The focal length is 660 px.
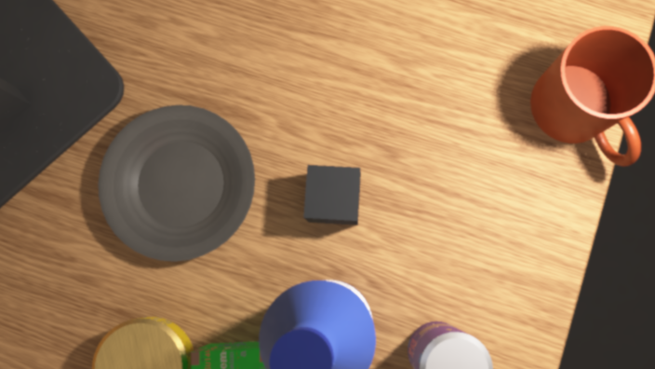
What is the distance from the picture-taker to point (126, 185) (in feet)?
2.067

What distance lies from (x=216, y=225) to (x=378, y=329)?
0.179 m

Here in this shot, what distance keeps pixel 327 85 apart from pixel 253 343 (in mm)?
254

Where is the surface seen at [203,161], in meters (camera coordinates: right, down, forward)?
(-0.119, -0.022, 0.635)

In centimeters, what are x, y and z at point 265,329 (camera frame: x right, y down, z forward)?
(-3.9, 9.2, 41.8)

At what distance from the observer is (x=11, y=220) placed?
64.0 cm

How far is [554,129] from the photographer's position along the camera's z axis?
600mm

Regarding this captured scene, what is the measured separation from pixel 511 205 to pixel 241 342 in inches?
11.11

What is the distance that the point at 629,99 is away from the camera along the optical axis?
575 mm

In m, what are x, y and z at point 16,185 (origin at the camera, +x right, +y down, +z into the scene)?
(-0.297, 0.001, 0.635)

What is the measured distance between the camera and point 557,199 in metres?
0.616

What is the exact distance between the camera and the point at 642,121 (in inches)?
59.25

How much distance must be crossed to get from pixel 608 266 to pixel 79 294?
120.5cm

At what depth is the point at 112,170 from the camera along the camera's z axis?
24.67 inches

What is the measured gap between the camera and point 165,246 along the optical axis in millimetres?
615

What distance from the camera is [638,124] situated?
150.4 centimetres
